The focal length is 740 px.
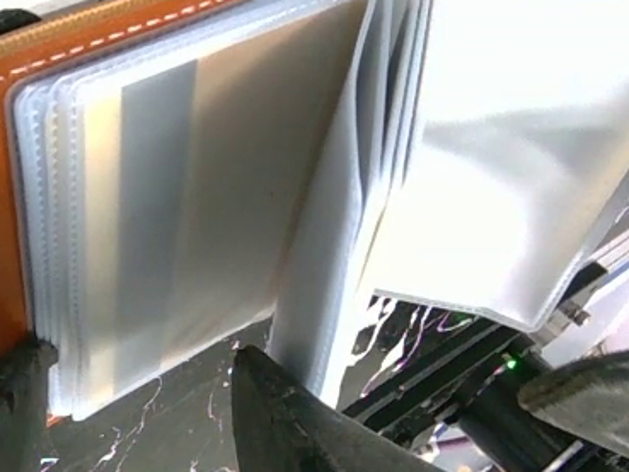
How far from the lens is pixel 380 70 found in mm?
134

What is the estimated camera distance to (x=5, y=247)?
0.372ft

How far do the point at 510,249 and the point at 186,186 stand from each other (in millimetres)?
77

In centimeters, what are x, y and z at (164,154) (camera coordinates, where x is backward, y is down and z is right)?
(-12.3, -1.4, -2.5)

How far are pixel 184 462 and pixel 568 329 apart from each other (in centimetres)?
37.9

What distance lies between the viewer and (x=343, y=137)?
0.471 ft

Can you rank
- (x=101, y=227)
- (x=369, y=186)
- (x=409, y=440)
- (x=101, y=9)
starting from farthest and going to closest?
(x=409, y=440)
(x=369, y=186)
(x=101, y=227)
(x=101, y=9)

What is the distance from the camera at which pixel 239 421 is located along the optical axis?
0.134m

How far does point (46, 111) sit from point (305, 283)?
0.251ft

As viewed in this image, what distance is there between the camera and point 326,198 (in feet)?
0.498

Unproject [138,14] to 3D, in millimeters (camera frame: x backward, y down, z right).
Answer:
(-104, -32, -25)

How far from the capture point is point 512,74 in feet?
0.474

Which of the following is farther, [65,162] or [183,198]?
[183,198]

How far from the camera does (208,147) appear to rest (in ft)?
0.426

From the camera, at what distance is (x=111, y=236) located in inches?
5.03

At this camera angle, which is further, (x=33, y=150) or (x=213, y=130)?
(x=213, y=130)

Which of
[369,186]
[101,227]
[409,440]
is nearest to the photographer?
[101,227]

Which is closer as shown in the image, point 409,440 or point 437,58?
point 437,58

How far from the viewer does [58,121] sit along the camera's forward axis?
102 millimetres

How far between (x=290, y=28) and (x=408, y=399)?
303 millimetres

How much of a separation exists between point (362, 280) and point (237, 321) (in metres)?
0.040

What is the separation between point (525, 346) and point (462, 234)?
0.301 metres

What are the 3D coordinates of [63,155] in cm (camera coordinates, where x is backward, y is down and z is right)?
(-10.7, -1.2, -3.7)
